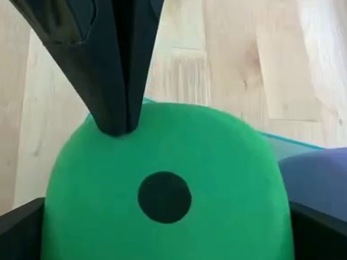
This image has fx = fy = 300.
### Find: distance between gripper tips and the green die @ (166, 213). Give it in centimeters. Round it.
It's 3 cm.

